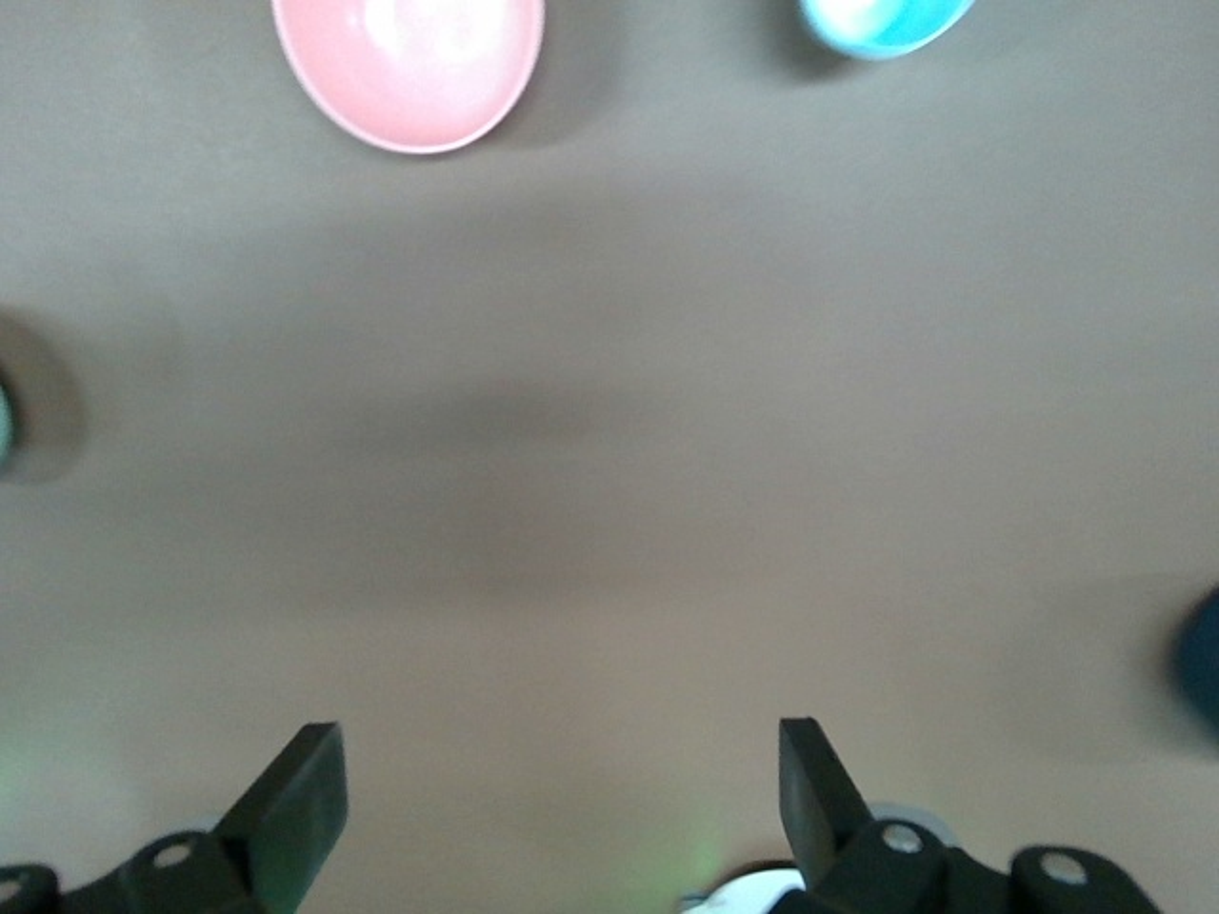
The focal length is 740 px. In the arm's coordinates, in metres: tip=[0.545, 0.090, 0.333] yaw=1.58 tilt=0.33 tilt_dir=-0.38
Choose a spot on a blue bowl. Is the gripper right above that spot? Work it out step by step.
Blue bowl: at (873, 29)
Spot straight below the gripper: (658, 339)
Error right in the image ≈ 0.110 m
Error up in the image ≈ 0.170 m
Image right, in the arm's axes = (cos(yaw), sin(yaw)) = (cos(1.58), sin(1.58)) = (-0.009, 1.000)
Image up, in the arm's axes = (-sin(yaw), cos(yaw)) = (-1.000, -0.009)
Move = error right · image right + error up · image up = 0.110 · (-0.009, 1.000) + 0.170 · (-1.000, -0.009) = (-0.171, 0.108) m
Target = tip + move = (0.545, 0.090) + (-0.171, 0.108) = (0.374, 0.198) m
Length of the move = √((-0.171)² + 0.108²) = 0.202 m
Lined up (within 0.02 m)? 0.202 ≥ 0.02, so no
